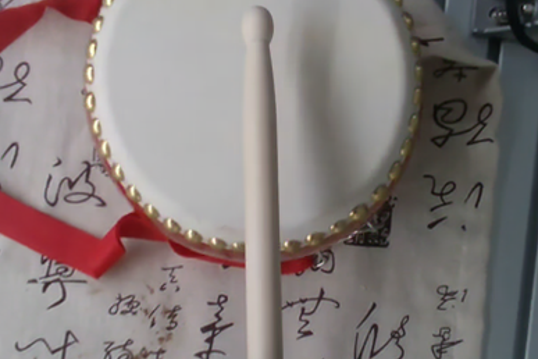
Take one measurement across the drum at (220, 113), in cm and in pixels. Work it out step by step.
True size ≈ 16.0 cm
Endpoints: (88, 113), (417, 113)
Size in pixels = 417 - 88 = 329 px
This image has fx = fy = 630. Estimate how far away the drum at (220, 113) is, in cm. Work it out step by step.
Distance = focal length · true size / size in pixels = 630 · 16.0 / 329 = 30.6 cm
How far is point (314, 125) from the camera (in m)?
0.299
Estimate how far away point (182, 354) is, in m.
0.410
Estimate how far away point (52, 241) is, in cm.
40.8
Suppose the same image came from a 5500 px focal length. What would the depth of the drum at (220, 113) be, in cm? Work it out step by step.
Distance = focal length · true size / size in pixels = 5500 · 16.0 / 329 = 267.5 cm
